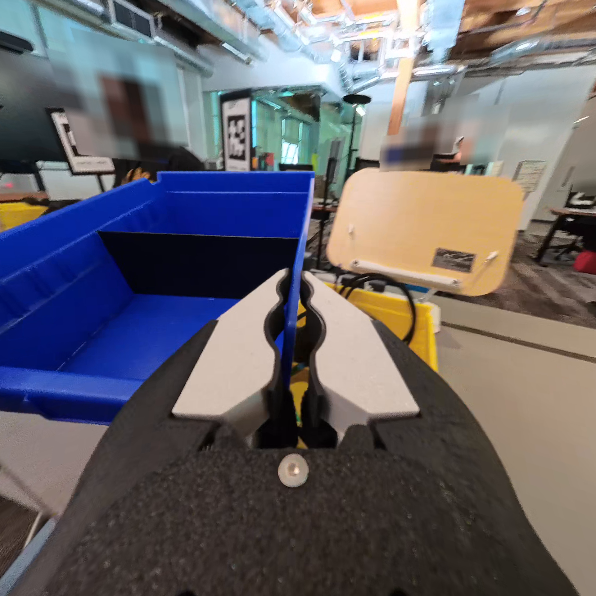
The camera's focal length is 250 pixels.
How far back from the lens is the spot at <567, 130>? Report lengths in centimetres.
459.4 centimetres.
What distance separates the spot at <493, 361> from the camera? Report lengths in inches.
18.9 inches.
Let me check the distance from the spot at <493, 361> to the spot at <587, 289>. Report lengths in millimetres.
3541 millimetres.
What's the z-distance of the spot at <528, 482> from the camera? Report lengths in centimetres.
28.6 centimetres.
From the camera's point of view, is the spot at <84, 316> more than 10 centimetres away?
Yes.
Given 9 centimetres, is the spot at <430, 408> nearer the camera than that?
Yes.
